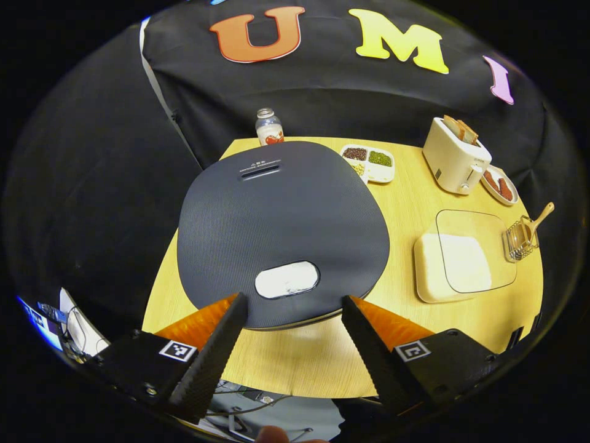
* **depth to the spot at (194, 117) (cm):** 60.5
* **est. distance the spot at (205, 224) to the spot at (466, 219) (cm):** 40.0
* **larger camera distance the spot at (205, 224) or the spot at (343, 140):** spot at (343, 140)
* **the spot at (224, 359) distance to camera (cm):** 8.3
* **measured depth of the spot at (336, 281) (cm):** 13.3
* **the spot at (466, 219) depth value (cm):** 25.1
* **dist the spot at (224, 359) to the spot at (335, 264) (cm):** 10.8
